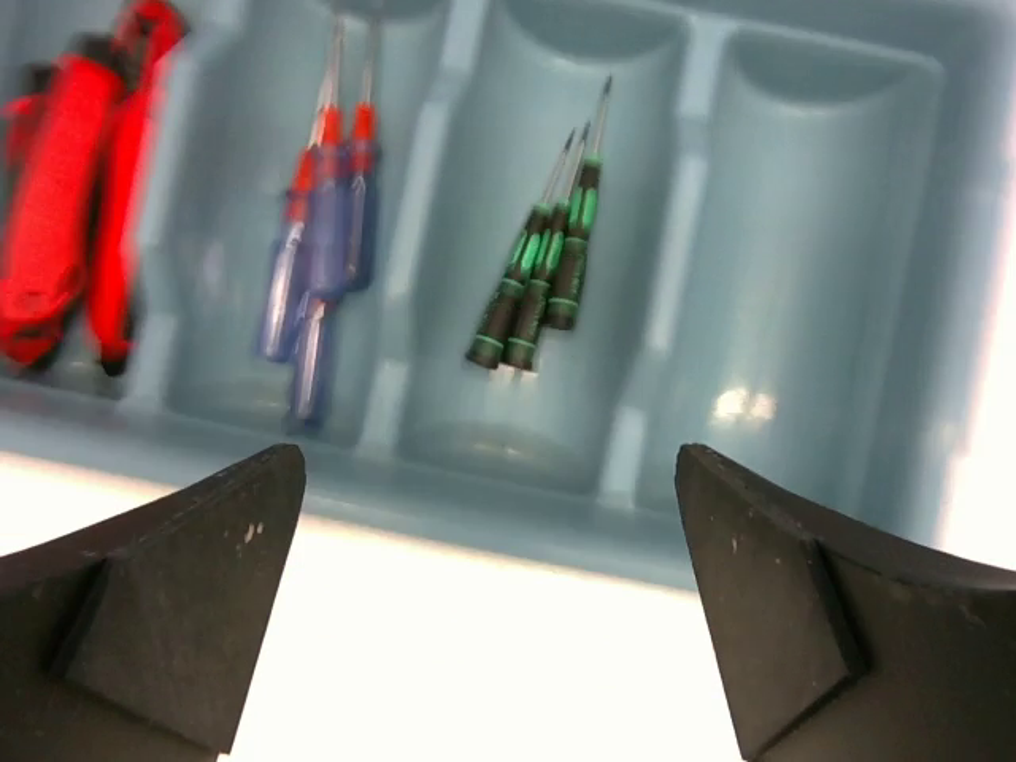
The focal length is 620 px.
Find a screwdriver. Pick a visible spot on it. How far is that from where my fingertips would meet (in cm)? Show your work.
Where the fingertips would meet: pixel (487, 457), depth ~ 14.9 cm
Screwdriver: pixel (569, 281), depth ~ 33.4 cm
Ahead = object depth - fingertip depth = 33.4 - 14.9 = 18.5 cm
Right of the fingertips ~ 3.7 cm
Down from the fingertips ~ -7.4 cm
Total distance = sqrt(ahead**2 + right**2 + down**2) = sqrt(18.5**2 + 3.7**2 + (-7.4)**2) = 20.3 cm
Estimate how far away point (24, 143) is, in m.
0.313
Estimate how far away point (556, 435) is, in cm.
34.4
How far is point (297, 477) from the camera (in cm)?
14.7
